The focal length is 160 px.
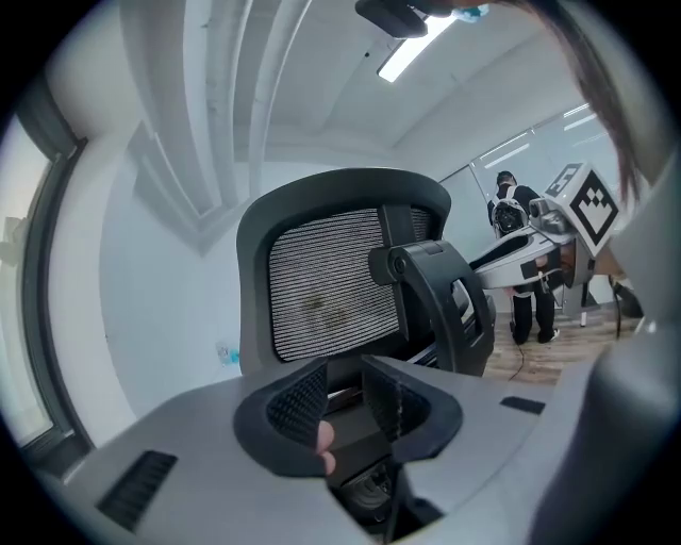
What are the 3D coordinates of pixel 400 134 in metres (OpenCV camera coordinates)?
(1.025, -2.439, 2.209)

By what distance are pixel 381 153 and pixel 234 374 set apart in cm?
338.8

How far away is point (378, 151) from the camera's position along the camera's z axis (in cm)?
230.1

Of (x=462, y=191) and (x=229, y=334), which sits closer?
(x=229, y=334)

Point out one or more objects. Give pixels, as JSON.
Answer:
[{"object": "mesh-backed chair", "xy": [329, 281]}]

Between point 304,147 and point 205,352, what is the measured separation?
7.632ft

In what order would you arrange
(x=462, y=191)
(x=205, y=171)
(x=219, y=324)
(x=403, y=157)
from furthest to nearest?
1. (x=403, y=157)
2. (x=462, y=191)
3. (x=219, y=324)
4. (x=205, y=171)

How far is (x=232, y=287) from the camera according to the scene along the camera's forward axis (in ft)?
3.522

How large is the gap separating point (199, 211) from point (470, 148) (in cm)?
331.0

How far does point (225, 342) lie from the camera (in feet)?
3.128

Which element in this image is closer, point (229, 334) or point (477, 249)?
point (229, 334)

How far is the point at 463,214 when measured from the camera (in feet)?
6.581

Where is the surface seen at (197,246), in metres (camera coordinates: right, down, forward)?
(-1.094, -0.203, 0.964)

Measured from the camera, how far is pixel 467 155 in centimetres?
164.5

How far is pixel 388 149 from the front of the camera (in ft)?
8.072

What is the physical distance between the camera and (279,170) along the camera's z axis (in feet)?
4.599

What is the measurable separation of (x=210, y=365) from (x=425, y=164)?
3.537 meters

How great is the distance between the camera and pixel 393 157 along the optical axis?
2.497 metres
